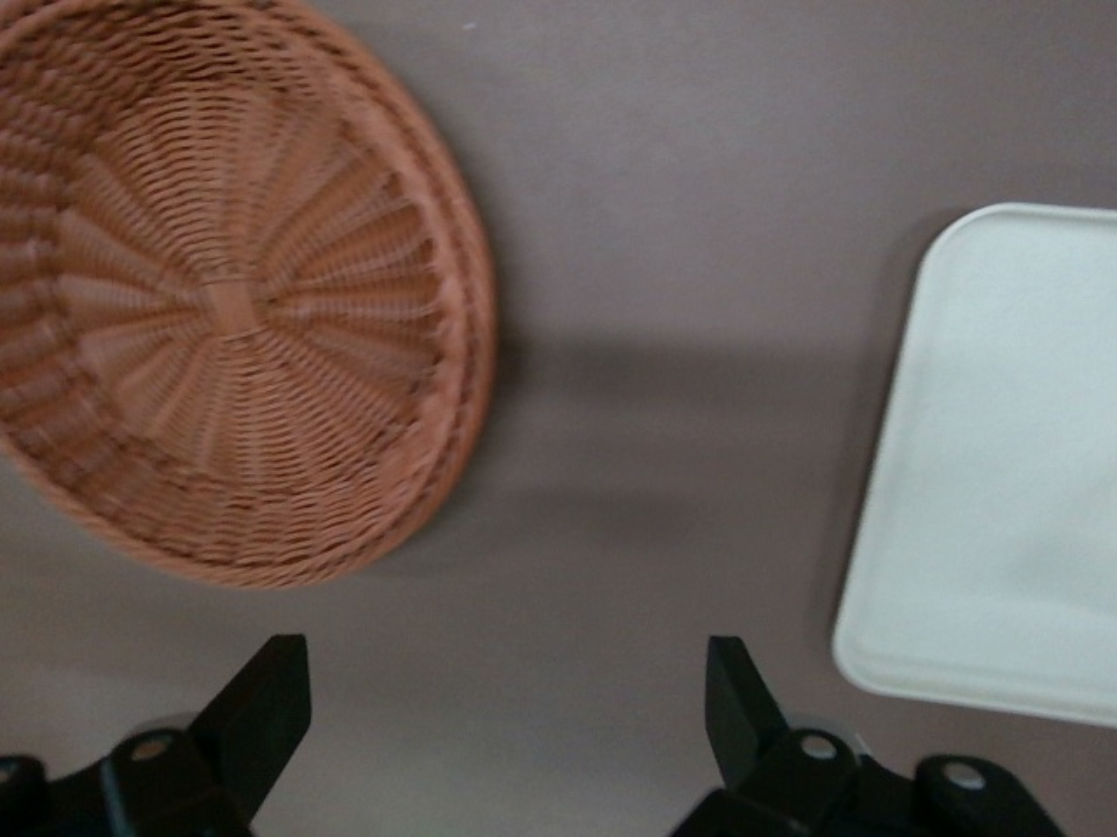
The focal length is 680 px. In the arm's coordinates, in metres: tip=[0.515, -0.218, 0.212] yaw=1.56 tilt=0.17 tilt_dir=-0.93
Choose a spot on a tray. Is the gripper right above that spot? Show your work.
Tray: pixel (1004, 469)
Spot straight below the gripper: (590, 420)
Offset right in the image ≈ 0.214 m
Offset up in the image ≈ -0.021 m
Image right, in the arm's axes = (cos(yaw), sin(yaw)) = (cos(1.56), sin(1.56)) = (0.011, 1.000)
Image up, in the arm's axes = (-sin(yaw), cos(yaw)) = (-1.000, 0.011)
Move = offset right · image right + offset up · image up = 0.214 · (0.011, 1.000) + (-0.021) · (-1.000, 0.011) = (0.023, 0.214) m
Goal = tip + move = (0.515, -0.218) + (0.023, 0.214) = (0.538, -0.004) m
Length of the move = √(0.023² + 0.214²) = 0.215 m
Lined up (within 0.02 m)? 0.215 ≥ 0.02, so no
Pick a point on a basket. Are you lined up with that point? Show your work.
Basket: pixel (229, 295)
Spot straight below the gripper: (590, 420)
Offset right in the image ≈ -0.192 m
Offset up in the image ≈ 0.068 m
Image right, in the arm's axes = (cos(yaw), sin(yaw)) = (cos(1.56), sin(1.56)) = (0.011, 1.000)
Image up, in the arm's axes = (-sin(yaw), cos(yaw)) = (-1.000, 0.011)
Move = offset right · image right + offset up · image up = -0.192 · (0.011, 1.000) + 0.068 · (-1.000, 0.011) = (-0.070, -0.191) m
Goal = tip + move = (0.515, -0.218) + (-0.070, -0.191) = (0.445, -0.409) m
Length of the move = √((-0.070)² + (-0.191)²) = 0.203 m
Lined up (within 0.02 m)? 0.203 ≥ 0.02, so no
